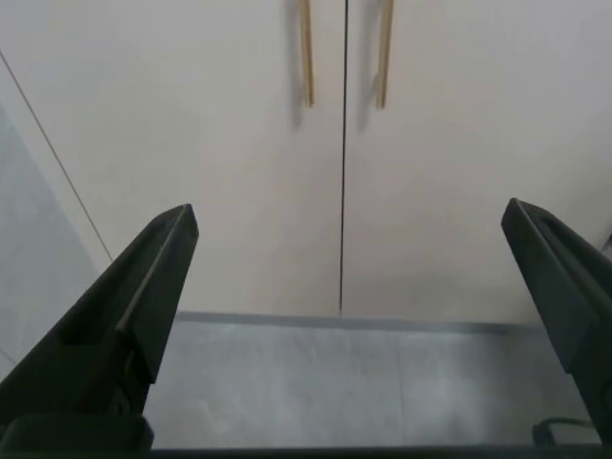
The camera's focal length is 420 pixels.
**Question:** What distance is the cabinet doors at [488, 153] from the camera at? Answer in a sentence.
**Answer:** From where the picture was taken, the cabinet doors at [488, 153] is about 49.9cm away.

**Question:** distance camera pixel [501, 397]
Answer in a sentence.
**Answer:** The distance between the lens and pixel [501, 397] is 74.5cm.

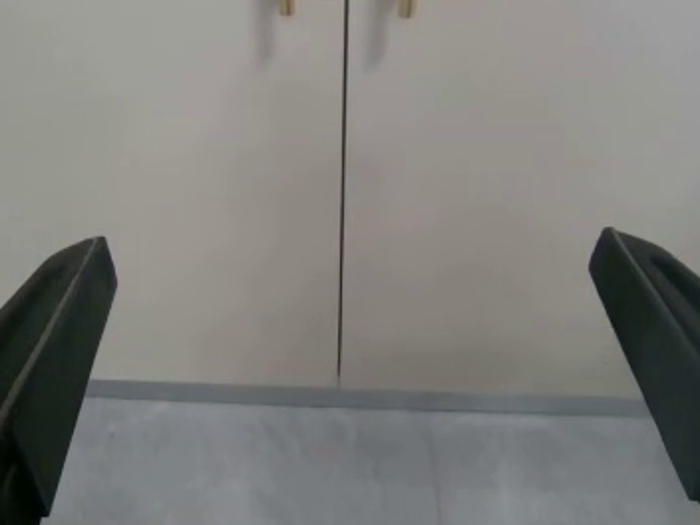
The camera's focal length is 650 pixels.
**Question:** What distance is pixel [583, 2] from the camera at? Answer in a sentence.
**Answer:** From where the picture was taken, pixel [583, 2] is about 44.0cm away.

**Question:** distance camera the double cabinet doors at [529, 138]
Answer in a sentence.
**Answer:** The distance between the lens and the double cabinet doors at [529, 138] is 51.0cm.

